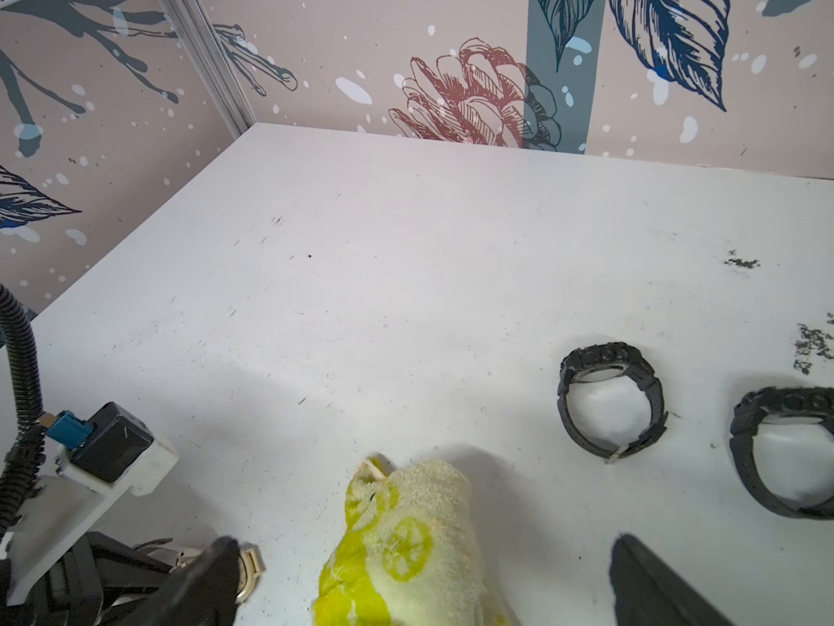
If the robot moves its gripper to the right, does the gripper move away from the watch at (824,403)?
(a) Yes
(b) No

b

quick one: does the cloth at (411,619) move right or left to get to the watch?
(a) right
(b) left

a

Will moving the gripper forward by 17 cm overshoot the watch at the fingertips?
(a) Yes
(b) No

a

up or down in the image to move the gripper toward the cloth at (411,619)?
(a) down
(b) up

a

